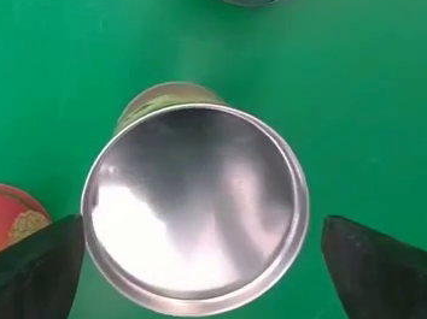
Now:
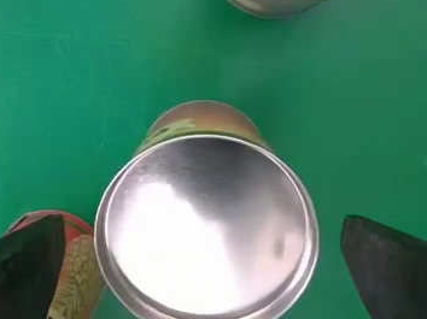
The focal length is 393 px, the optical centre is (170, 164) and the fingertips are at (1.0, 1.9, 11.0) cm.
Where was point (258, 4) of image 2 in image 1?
out of view
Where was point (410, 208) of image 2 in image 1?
[354, 202]
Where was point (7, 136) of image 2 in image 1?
out of view
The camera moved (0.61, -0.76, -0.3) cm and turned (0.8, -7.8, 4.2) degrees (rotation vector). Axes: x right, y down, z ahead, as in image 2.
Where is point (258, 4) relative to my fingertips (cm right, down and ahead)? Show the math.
Same point in image 1: out of view, so can't triangulate
Estimated depth: about 15.8 cm
Right of the camera = (x - centre x) * depth / focal length = (258 - 170) * 15.8 / 393 = 3.5 cm
Down from the camera = (y - centre y) * depth / focal length = (4 - 164) * 15.8 / 393 = -6.4 cm
Offset = (right, down, depth) - fingertips = (3.5, -6.4, 15.8) - (1.0, 1.9, 11.0) = (2.5, -8.3, 4.8) cm
Between the fingers? no
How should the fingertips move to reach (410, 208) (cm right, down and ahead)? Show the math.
Same point in image 1: (354, 202)
Lens distortion: small, but the parallax is too slight for a reliable depth
Estimated depth: about 21.9 cm
Right of the camera: about 13.6 cm
Down from the camera: about 2.5 cm
Offset = (right, down, depth) - fingertips = (13.6, 2.5, 21.9) - (1.0, 1.9, 11.0) = (12.6, 0.6, 10.9) cm
Between the fingers? no
